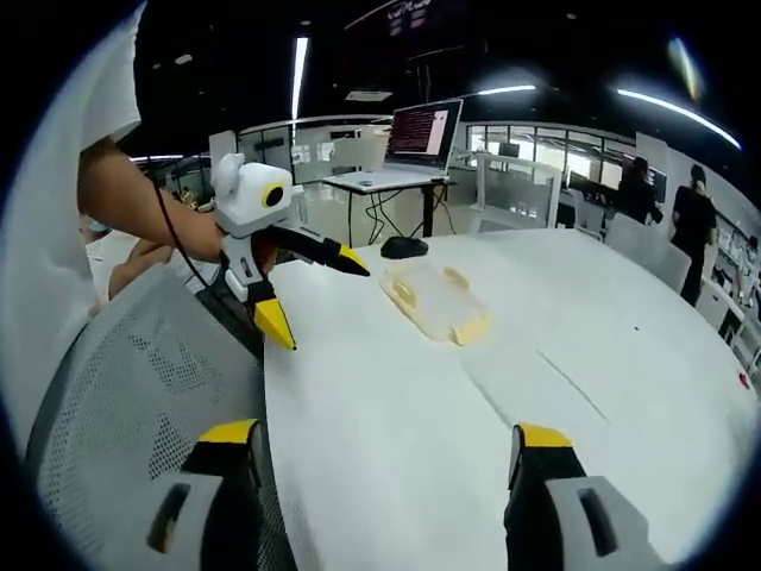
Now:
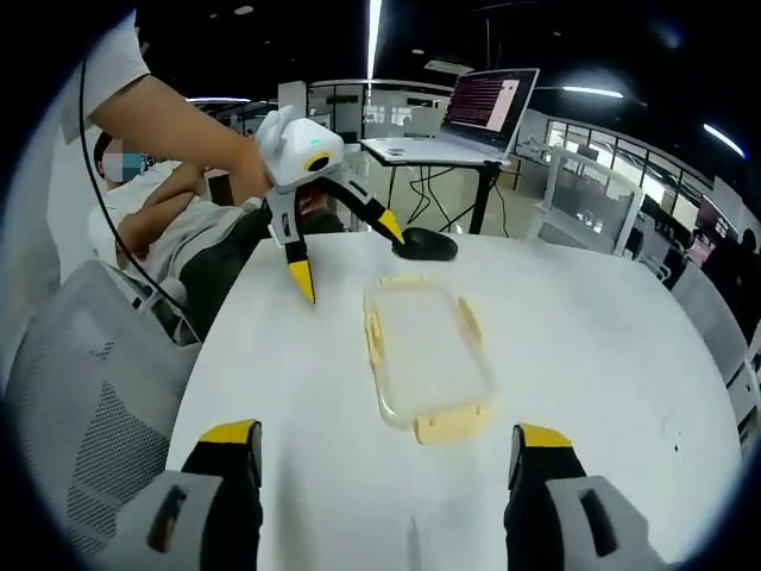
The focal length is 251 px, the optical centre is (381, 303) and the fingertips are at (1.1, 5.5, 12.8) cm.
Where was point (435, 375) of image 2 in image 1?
[448, 311]
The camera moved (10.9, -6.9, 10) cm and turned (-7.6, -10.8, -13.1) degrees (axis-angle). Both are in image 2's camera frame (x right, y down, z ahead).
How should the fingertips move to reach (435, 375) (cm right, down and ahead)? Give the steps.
Match in image 1: (448, 311)
Lens distortion: small
With the camera's turn undone = (448, 311) rotated by (7.6, 10.8, 13.1) degrees = (502, 299)
Shift in y = 299 − 375 = -76 px
Pixels from centre = 299 − 303 = -4 px
Depth = (focal length × move down − pixels from centre × move ahead) / shift = (251 × (-6.9) − (-4) × 10) / (-76) = (-1731.9 − (-40)) / (-76) = -1691.9 / (-76) = 22.3 cm
Right of the camera ≈ 5.0 cm
Down from the camera ≈ 6.6 cm
Offset = (right, down, depth) − fingertips = (5.0, 6.6, 22.3) − (1.1, 5.5, 12.8) = (3.9, 1.1, 9.5) cm
Is that point where the fingertips would close? no
